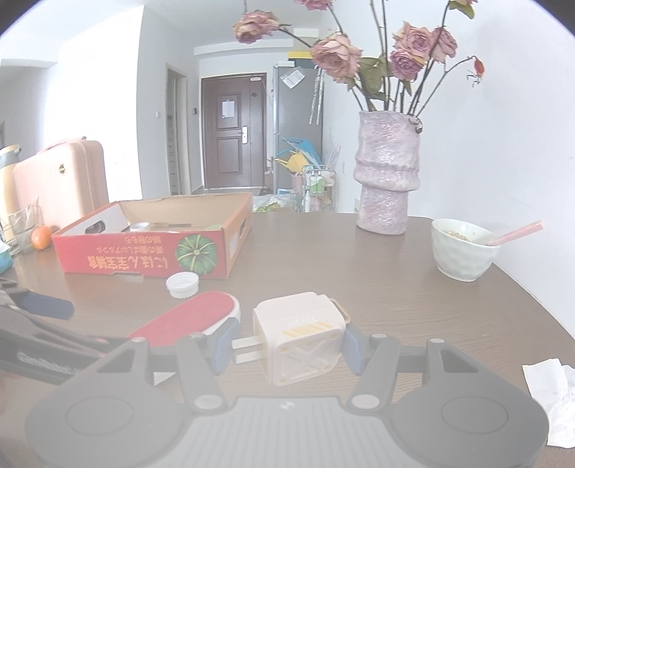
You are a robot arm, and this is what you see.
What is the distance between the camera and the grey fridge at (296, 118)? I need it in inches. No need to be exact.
Close to 106 inches.
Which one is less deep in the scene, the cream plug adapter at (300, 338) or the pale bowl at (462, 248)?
The cream plug adapter is closer to the camera.
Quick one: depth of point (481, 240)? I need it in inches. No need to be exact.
The camera is 14 inches from point (481, 240).
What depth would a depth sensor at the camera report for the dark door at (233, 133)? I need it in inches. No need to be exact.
I'd say 167 inches.
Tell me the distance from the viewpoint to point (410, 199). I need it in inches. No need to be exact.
Estimated at 31 inches.
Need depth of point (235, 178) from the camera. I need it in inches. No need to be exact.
Maybe 181 inches.
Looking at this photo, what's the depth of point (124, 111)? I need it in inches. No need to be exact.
Maybe 83 inches.
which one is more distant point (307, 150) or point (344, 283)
Farther: point (307, 150)
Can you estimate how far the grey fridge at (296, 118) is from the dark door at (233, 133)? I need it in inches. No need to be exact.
Approximately 78 inches.
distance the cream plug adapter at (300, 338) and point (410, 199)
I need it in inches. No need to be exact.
approx 32 inches
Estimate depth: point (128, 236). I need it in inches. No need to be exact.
Close to 12 inches.
